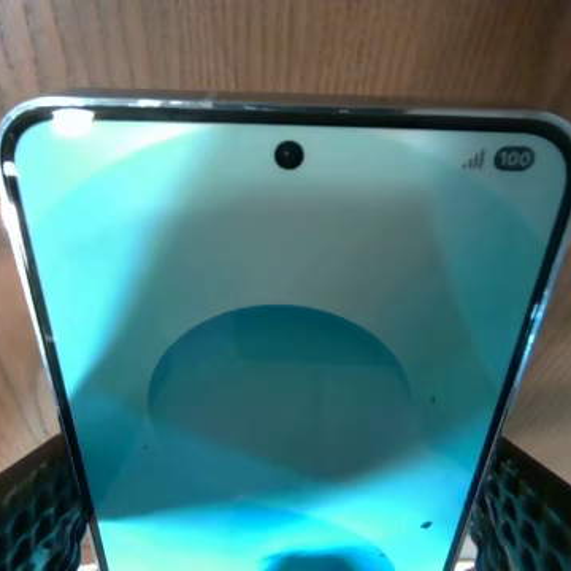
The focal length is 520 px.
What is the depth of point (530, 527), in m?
0.07
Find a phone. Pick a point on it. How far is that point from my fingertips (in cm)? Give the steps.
Where the fingertips would meet: pixel (266, 468), depth ≈ 9.5 cm
Phone: pixel (291, 256), depth ≈ 6.8 cm
Ahead = object depth − fingertip depth = 6.8 − 9.5 = -2.7 cm
Right of the fingertips ≈ 0.3 cm
Down from the fingertips ≈ -3.8 cm
Straight-line distance = √(ahead² + right² + down²) = √((-2.7)² + 0.3² + (-3.8)²) = 4.7 cm
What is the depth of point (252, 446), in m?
0.09
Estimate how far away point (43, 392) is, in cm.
34.2
